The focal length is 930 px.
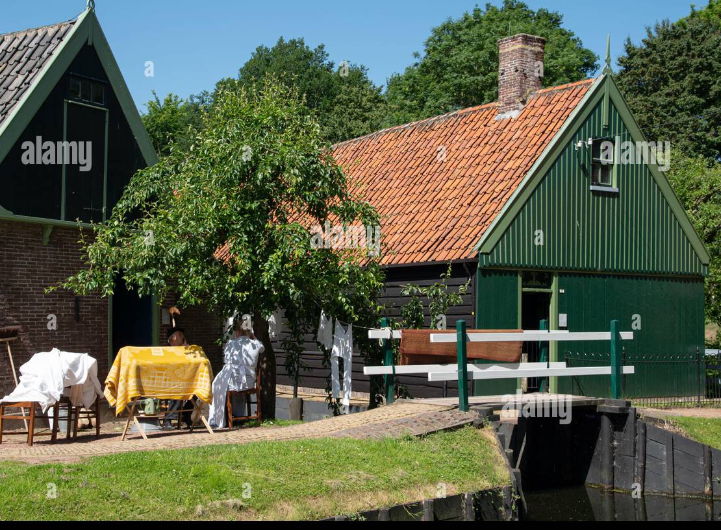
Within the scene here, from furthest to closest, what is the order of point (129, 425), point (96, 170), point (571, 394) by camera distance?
point (571, 394) > point (96, 170) > point (129, 425)

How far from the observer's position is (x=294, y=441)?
11.5 m

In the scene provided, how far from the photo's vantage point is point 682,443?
49.1 ft

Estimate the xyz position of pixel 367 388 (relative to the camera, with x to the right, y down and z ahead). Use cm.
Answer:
(16, 272, 2040)

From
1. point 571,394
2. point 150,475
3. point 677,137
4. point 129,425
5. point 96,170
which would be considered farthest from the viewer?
point 677,137

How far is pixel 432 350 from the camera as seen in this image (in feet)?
47.4

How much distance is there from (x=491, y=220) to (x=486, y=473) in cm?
760

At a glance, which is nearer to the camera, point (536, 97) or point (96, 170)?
point (96, 170)

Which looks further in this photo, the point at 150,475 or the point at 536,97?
the point at 536,97

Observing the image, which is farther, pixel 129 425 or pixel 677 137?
pixel 677 137

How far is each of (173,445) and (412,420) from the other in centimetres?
333

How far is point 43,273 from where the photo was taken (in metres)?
15.0

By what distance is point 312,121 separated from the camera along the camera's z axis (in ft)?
49.1

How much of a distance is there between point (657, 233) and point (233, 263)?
1155 cm

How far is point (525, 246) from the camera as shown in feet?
62.4

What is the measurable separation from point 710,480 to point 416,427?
5304 mm

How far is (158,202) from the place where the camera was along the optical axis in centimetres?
1552

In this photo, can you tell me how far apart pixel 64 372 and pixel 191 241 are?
2.85 meters

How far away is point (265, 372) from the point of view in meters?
15.2

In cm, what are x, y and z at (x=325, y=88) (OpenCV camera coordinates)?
(-188, -955, 5007)

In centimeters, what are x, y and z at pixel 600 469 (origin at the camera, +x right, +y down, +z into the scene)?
(414, 354, 1604)

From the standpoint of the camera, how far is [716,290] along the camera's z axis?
25.0m

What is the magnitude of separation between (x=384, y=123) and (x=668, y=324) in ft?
80.2
